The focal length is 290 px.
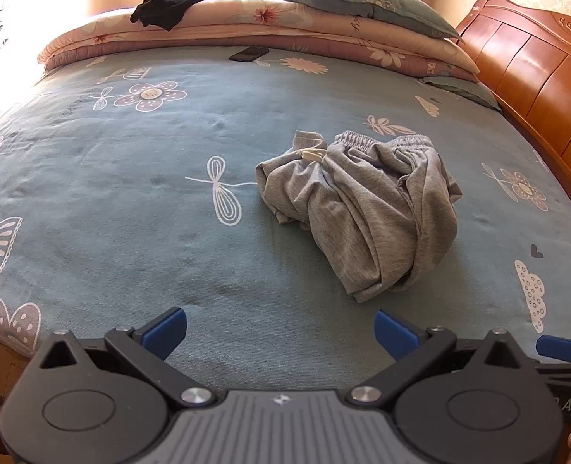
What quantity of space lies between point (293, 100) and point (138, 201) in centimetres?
41.2

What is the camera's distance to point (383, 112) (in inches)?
24.81

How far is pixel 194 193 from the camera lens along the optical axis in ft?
1.216

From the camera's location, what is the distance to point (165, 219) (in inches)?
13.32

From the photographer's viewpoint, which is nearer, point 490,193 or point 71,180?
point 71,180

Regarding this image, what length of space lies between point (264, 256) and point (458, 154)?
52.6 centimetres

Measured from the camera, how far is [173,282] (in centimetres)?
28.7

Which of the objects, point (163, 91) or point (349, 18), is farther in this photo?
point (349, 18)

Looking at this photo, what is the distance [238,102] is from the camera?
1.835ft

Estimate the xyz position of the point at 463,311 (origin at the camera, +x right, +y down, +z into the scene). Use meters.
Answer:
(0.225, 0.098, 0.303)

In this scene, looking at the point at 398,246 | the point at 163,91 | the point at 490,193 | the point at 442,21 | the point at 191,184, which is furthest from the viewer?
the point at 442,21

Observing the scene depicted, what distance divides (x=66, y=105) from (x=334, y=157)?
69.2 cm

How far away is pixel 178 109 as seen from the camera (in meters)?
0.519

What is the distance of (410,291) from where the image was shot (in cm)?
31.6

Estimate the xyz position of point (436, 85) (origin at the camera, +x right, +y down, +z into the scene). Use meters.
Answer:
(0.604, -0.594, 0.933)

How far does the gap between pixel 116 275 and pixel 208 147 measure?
253 mm

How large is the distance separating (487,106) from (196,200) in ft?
4.139

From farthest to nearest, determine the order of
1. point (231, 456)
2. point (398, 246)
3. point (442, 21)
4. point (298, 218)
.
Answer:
1. point (442, 21)
2. point (298, 218)
3. point (398, 246)
4. point (231, 456)

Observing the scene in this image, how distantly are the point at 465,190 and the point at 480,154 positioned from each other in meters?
0.227

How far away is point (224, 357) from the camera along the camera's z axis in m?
0.248

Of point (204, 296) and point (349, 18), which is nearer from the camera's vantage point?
point (204, 296)

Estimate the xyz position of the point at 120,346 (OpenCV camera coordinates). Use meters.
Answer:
(-0.052, 0.036, 0.075)

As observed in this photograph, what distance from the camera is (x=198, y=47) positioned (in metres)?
0.860
